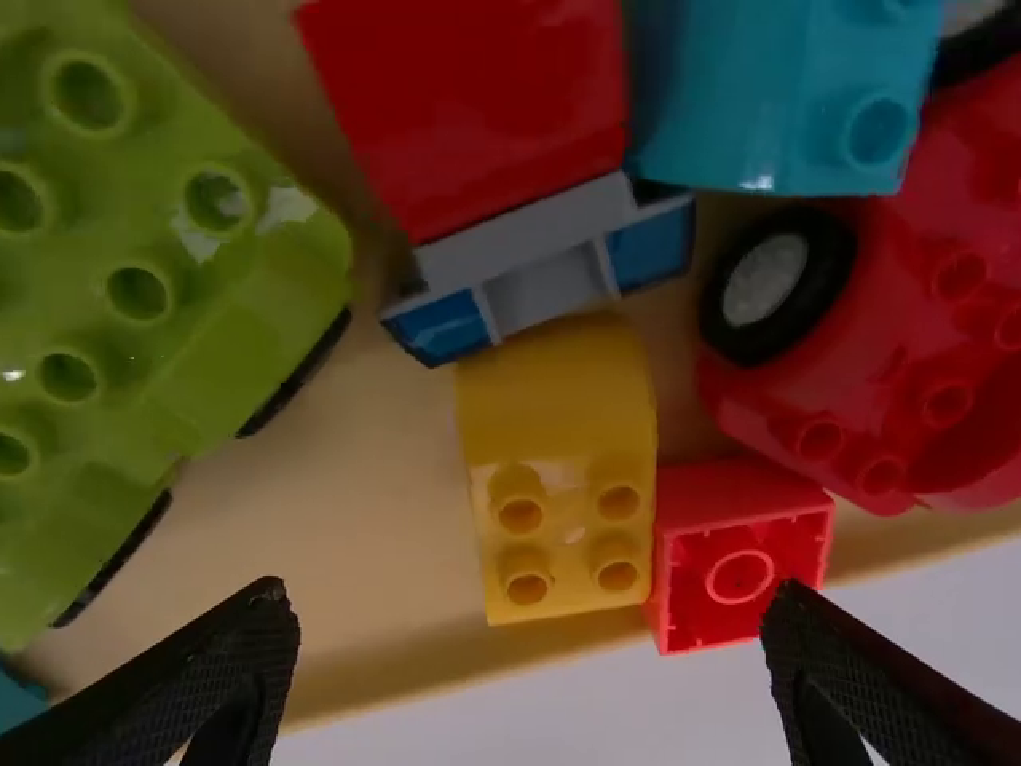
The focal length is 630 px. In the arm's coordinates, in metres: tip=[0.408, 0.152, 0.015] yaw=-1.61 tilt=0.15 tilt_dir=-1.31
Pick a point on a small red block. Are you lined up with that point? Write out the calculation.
Small red block: at (741, 556)
Going straight down, the gripper lands at: (515, 553)
Gap right in the picture: about 0.041 m
Gap up in the picture: about -0.005 m
Picture right, in the arm's axes = (cos(yaw), sin(yaw)) = (cos(-1.61), sin(-1.61)) = (-0.039, -0.999)
Picture up, in the arm's axes = (-sin(yaw), cos(yaw)) = (0.999, -0.039)
Move = gap right * picture right + gap up * picture up = 0.041 * (-0.039, -0.999) + (-0.005) * (0.999, -0.039) = (-0.007, -0.041) m
New position = tip + move = (0.408, 0.152) + (-0.007, -0.041) = (0.401, 0.111) m
Length of the move = sqrt((-0.007)^2 + (-0.041)^2) = 0.042 m
Lined up (within 0.02 m)? 0.042 >= 0.02, so no
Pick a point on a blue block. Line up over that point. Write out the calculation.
Blue block: at (798, 98)
Going straight down, the gripper lands at: (515, 553)
Gap right in the picture: about 0.032 m
Gap up in the picture: about 0.071 m
Picture right, in the arm's axes = (cos(yaw), sin(yaw)) = (cos(-1.61), sin(-1.61)) = (-0.039, -0.999)
Picture up, in the arm's axes = (-sin(yaw), cos(yaw)) = (0.999, -0.039)
Move = gap right * picture right + gap up * picture up = 0.032 * (-0.039, -0.999) + 0.071 * (0.999, -0.039) = (0.070, -0.035) m
New position = tip + move = (0.408, 0.152) + (0.070, -0.035) = (0.478, 0.117) m
Length of the move = sqrt(0.070^2 + (-0.035)^2) = 0.078 m
Already lined up (within 0.02 m)? 0.078 >= 0.02, so no
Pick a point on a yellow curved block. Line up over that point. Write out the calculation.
Yellow curved block: at (560, 469)
Going straight down, the gripper lands at: (515, 553)
Gap right in the picture: about 0.007 m
Gap up in the picture: about 0.016 m
Picture right, in the arm's axes = (cos(yaw), sin(yaw)) = (cos(-1.61), sin(-1.61)) = (-0.039, -0.999)
Picture up, in the arm's axes = (-sin(yaw), cos(yaw)) = (0.999, -0.039)
Move = gap right * picture right + gap up * picture up = 0.007 * (-0.039, -0.999) + 0.016 * (0.999, -0.039) = (0.016, -0.008) m
New position = tip + move = (0.408, 0.152) + (0.016, -0.008) = (0.424, 0.144) m
Length of the move = sqrt(0.016^2 + (-0.008)^2) = 0.018 m
Already lined up (within 0.02 m)? 0.018 < 0.02, so yes
